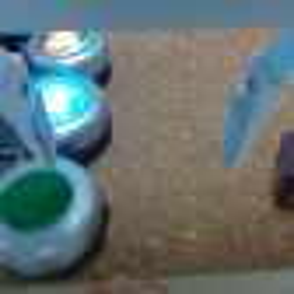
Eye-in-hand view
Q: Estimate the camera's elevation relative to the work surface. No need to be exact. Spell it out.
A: twenty-two centimetres
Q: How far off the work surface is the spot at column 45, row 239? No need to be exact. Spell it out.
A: three centimetres
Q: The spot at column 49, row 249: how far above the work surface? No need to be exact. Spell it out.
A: three centimetres
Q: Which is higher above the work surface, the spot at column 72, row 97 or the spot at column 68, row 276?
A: the spot at column 72, row 97
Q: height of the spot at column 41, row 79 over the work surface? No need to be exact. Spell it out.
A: four centimetres
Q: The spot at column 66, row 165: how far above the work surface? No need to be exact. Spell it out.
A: four centimetres
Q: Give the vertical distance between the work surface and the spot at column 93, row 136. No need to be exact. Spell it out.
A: two centimetres
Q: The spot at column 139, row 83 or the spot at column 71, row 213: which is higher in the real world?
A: the spot at column 71, row 213
